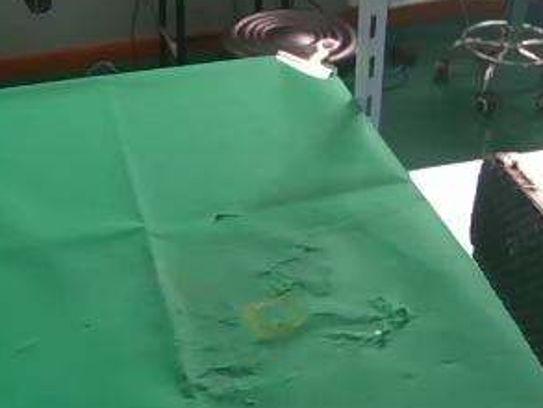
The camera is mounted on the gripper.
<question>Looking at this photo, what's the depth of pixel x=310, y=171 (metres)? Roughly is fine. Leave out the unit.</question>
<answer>0.75</answer>
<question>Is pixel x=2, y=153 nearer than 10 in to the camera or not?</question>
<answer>no</answer>
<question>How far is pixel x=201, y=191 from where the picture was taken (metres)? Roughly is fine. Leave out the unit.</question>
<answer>0.73</answer>
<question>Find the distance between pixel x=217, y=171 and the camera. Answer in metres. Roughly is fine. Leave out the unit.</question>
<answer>0.75</answer>
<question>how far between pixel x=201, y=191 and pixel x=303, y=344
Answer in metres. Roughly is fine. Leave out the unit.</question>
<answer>0.19</answer>
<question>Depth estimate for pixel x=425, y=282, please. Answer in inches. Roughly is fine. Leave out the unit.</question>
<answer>25</answer>
